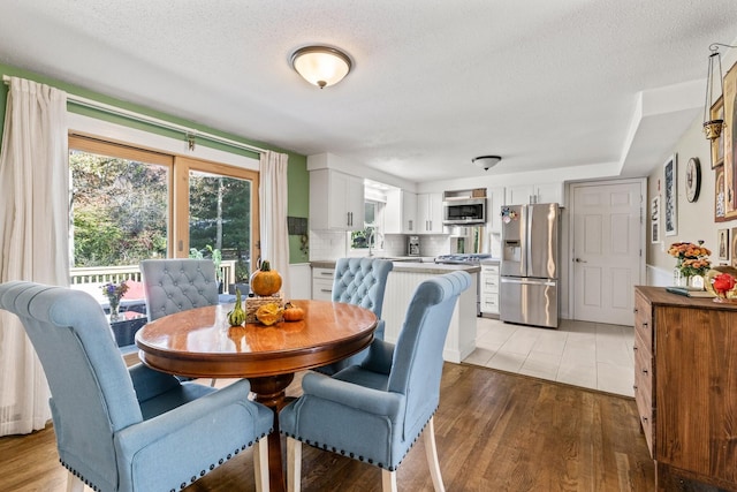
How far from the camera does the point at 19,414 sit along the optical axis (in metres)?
2.13

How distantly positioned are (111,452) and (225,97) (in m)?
2.38

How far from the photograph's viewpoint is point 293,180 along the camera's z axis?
425 cm

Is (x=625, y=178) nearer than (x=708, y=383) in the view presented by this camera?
No

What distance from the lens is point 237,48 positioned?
1945 millimetres

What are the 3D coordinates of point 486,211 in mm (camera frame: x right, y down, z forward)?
(1919, -562, 5609)

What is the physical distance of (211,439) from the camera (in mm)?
1177

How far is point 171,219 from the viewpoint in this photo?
3.10 metres

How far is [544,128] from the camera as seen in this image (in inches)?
129

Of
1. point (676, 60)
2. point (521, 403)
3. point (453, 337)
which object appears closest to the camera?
point (676, 60)

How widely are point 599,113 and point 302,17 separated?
8.41ft

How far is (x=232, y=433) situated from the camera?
48.8 inches

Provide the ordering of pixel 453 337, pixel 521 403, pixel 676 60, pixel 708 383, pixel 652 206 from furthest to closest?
pixel 652 206 > pixel 453 337 > pixel 521 403 > pixel 676 60 > pixel 708 383

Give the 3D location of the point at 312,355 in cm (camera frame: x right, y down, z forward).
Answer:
(-22, 44, 138)

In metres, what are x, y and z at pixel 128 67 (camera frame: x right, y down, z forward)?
(-1.50, -1.12, 2.16)

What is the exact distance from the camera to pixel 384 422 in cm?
122

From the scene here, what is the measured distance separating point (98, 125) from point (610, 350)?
16.8 feet

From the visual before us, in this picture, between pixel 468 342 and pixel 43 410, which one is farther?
pixel 468 342

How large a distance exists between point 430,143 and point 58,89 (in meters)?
3.14

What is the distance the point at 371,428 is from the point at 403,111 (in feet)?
7.97

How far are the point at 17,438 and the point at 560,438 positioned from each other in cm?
324

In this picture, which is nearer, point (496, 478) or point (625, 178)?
point (496, 478)

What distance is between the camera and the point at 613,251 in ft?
16.2
